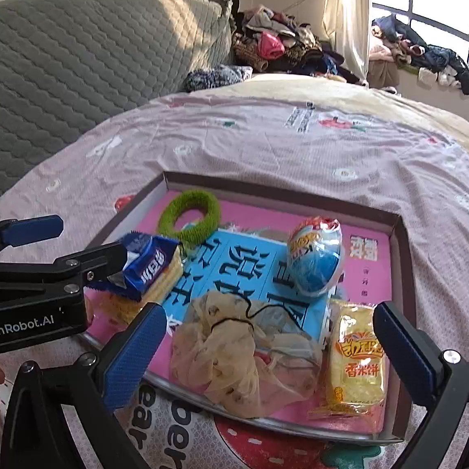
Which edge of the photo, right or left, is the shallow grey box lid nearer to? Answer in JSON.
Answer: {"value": "right"}
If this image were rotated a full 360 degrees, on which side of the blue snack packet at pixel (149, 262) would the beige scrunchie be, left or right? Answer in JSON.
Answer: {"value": "right"}
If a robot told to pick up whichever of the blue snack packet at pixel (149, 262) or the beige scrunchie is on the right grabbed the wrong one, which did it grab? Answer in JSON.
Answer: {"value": "the blue snack packet"}
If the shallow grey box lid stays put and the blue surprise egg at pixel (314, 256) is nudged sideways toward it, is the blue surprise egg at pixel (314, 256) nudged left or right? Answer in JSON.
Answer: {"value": "right"}
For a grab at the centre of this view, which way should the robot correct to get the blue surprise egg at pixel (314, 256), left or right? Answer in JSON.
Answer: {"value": "right"}
